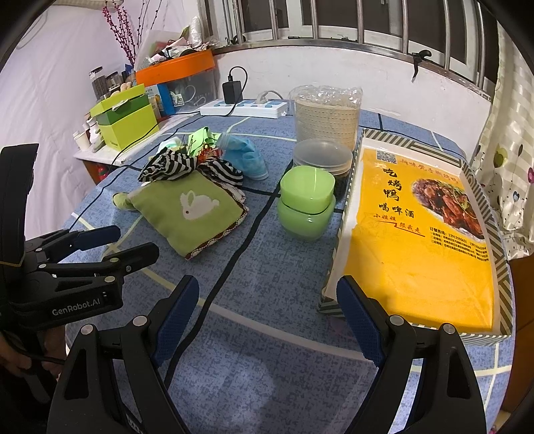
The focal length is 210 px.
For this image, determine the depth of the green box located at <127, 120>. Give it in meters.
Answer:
around 0.433m
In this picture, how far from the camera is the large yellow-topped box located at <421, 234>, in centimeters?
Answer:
around 19.0cm
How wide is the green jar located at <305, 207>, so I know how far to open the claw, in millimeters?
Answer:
around 53mm
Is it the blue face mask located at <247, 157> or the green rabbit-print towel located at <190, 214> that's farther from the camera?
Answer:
the blue face mask
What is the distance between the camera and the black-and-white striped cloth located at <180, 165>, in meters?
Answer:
around 0.222m
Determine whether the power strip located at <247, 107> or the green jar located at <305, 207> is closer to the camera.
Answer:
the green jar
